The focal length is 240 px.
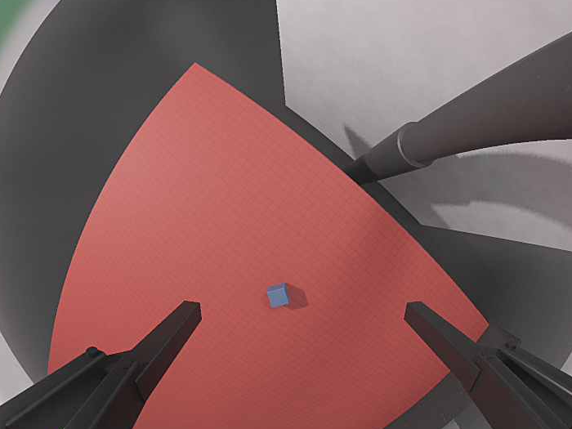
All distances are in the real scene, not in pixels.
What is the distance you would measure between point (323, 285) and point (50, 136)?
2.34 meters

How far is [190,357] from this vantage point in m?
0.43

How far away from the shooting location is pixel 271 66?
1.13m

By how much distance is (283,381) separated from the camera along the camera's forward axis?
423mm

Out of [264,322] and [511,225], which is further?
[511,225]

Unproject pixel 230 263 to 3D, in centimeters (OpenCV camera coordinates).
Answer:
(-10.0, 8.9, 41.5)

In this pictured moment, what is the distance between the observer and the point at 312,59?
1.956ft

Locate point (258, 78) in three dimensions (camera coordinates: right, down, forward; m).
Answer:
(-0.149, -0.739, 1.136)

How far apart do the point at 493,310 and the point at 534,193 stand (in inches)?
57.65

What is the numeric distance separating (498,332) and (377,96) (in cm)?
69.9

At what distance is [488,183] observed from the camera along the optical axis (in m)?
0.45

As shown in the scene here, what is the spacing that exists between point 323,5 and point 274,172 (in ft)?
1.27

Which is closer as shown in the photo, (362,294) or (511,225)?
(362,294)

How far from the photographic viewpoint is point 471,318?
40.4cm

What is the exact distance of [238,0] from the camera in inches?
43.82

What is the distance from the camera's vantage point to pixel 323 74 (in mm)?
641
